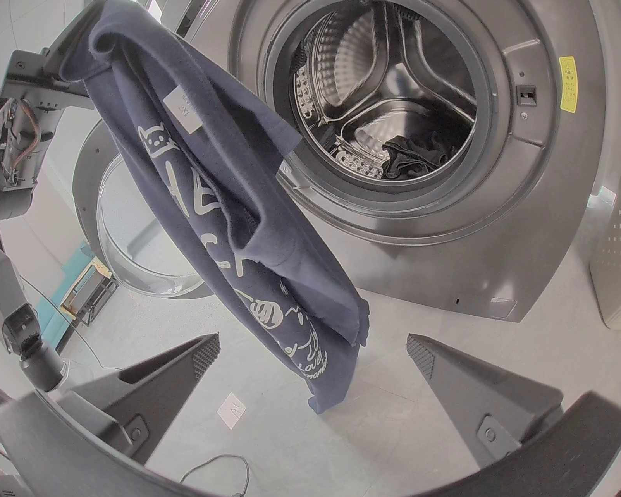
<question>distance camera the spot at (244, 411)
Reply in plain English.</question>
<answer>From where the picture was taken, the spot at (244, 411) is about 46.0 centimetres away.</answer>
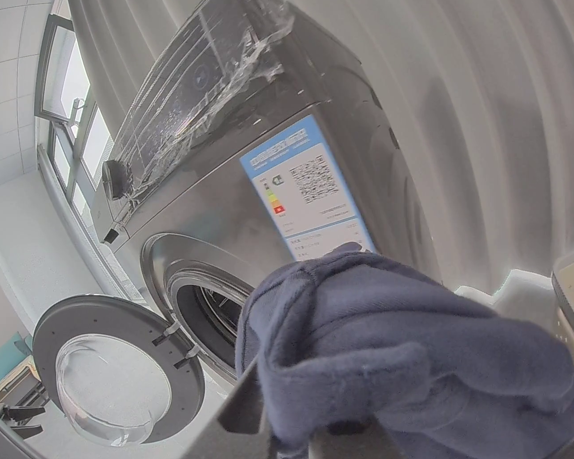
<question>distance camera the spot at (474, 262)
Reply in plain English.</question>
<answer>From where the picture was taken, the spot at (474, 262) is about 63.8 centimetres away.</answer>
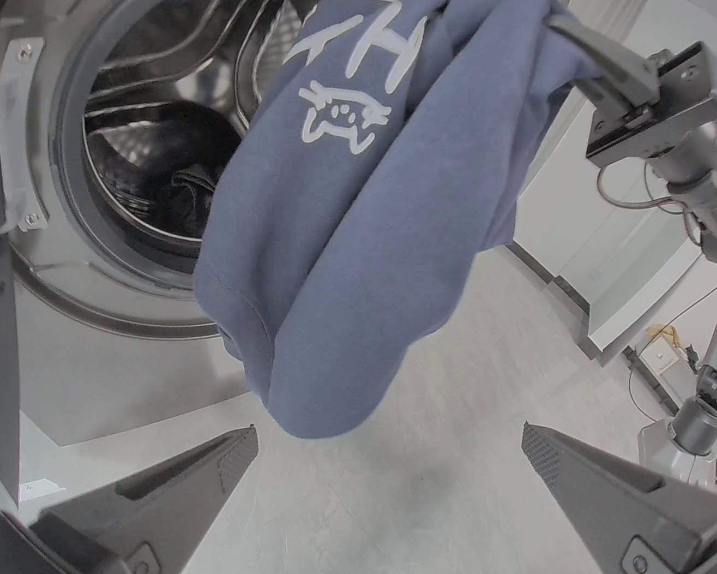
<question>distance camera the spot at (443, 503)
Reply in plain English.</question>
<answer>From where the picture was taken, the spot at (443, 503) is about 50.1 centimetres away.</answer>
